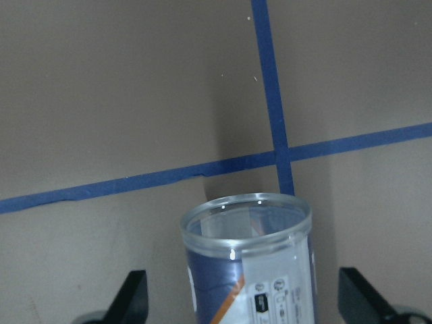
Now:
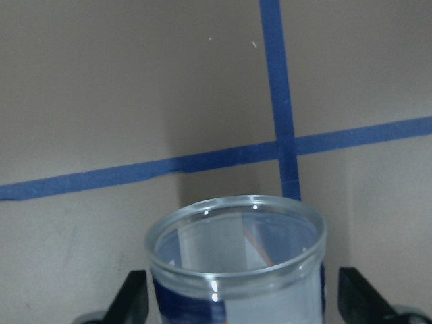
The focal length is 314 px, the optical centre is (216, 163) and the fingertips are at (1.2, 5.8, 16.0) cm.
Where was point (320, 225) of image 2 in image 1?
[307, 209]
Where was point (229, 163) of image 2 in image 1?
[238, 168]
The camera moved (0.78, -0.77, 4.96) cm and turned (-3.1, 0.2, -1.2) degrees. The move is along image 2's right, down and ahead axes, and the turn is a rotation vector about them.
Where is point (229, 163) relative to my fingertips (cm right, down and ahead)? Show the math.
In image 1: (238, 168)
Lens distortion: small, but there's too little parallax to triangulate reliably
Estimated depth ~ 17.0 cm
Right of the camera = (x - centre x) * depth / focal length = (229 - 216) * 17.0 / 314 = 0.7 cm
Down from the camera = (y - centre y) * depth / focal length = (163 - 163) * 17.0 / 314 = 0.0 cm
Offset = (right, down, depth) - fingertips = (0.7, 0.0, 17.0) - (1.2, 5.8, 16.0) = (-0.5, -5.8, 1.0) cm
Between the fingers? no
